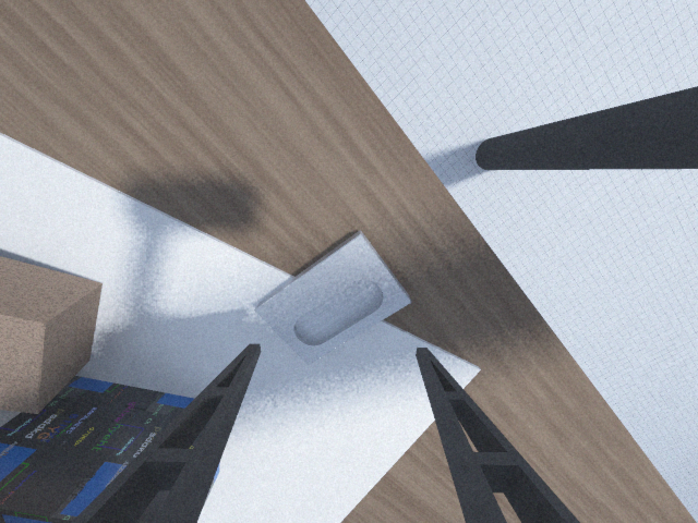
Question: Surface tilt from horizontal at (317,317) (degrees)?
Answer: 0

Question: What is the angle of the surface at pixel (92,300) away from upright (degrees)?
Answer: 13

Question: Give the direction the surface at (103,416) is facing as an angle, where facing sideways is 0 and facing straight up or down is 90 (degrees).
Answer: 0

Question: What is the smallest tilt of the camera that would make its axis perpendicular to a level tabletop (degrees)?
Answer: 20

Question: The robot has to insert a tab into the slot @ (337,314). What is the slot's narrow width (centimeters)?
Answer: 2.0

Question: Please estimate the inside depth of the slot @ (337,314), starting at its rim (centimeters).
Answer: 0.4

